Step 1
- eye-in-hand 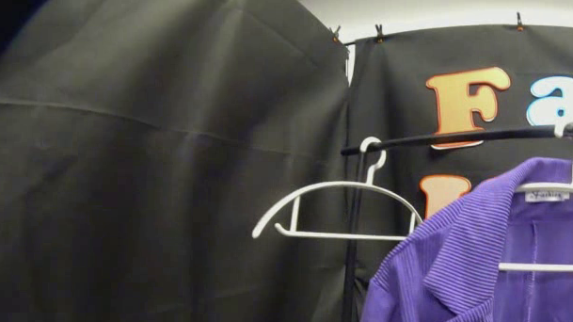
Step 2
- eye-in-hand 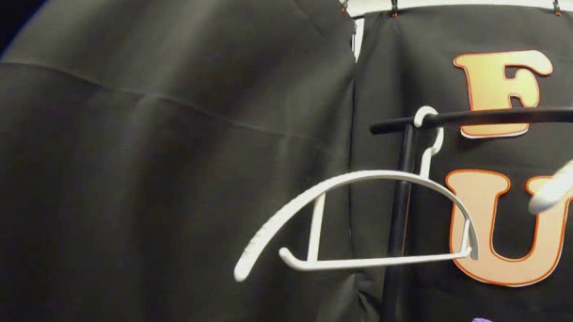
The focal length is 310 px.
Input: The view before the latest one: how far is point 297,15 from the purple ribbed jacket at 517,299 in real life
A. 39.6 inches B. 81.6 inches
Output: A.
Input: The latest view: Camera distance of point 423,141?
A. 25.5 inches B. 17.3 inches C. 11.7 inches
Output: C.
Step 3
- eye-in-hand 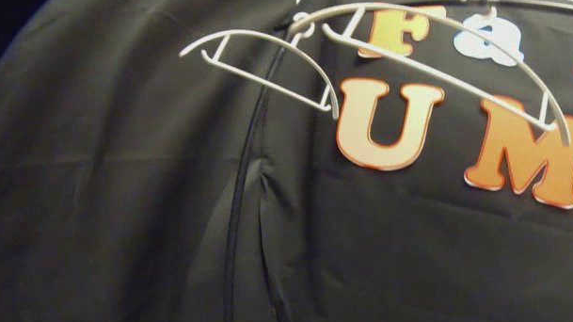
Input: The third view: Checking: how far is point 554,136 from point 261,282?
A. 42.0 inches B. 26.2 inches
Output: A.
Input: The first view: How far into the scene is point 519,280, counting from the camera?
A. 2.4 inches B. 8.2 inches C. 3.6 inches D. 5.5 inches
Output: B.
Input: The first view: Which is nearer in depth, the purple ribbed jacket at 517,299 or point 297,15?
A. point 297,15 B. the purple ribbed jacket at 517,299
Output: B.
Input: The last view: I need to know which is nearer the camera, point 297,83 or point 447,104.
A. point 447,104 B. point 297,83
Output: A.
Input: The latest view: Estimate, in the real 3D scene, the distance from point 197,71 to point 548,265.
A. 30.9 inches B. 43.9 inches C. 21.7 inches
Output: B.
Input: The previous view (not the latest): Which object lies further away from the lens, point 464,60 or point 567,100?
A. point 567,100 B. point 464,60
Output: B.
